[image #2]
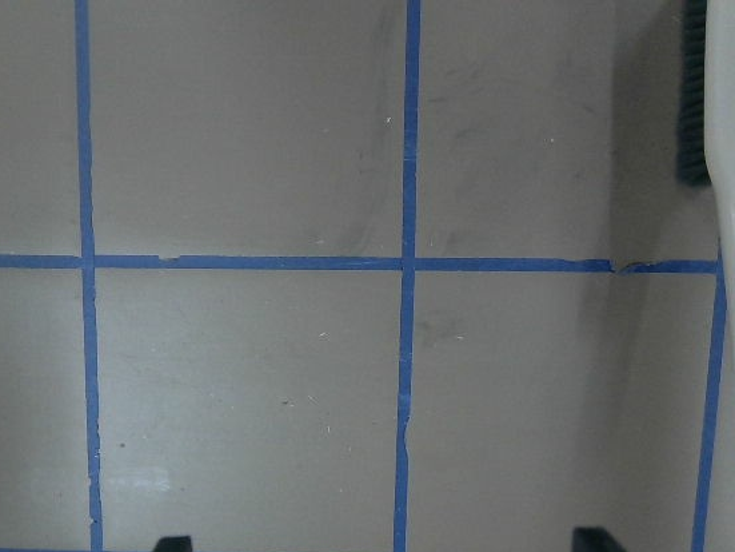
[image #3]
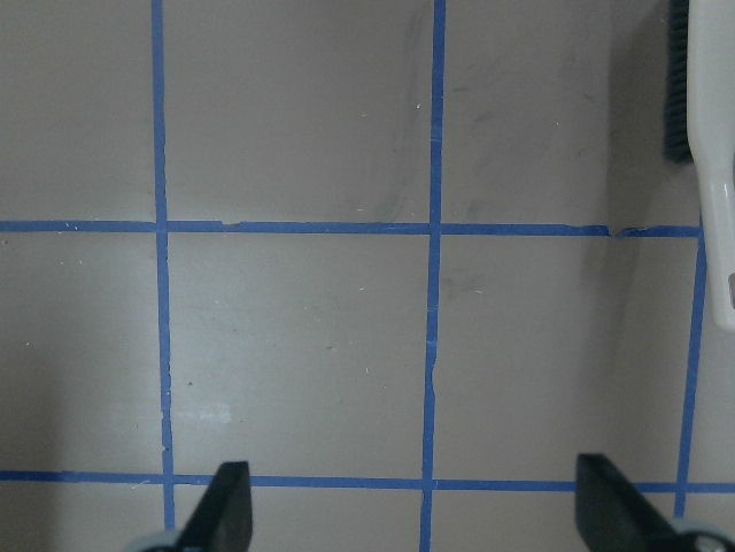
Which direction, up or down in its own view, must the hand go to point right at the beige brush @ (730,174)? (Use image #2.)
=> Up.
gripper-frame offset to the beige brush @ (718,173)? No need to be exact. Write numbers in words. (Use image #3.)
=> Ten inches to the right, four inches up, ten inches forward.
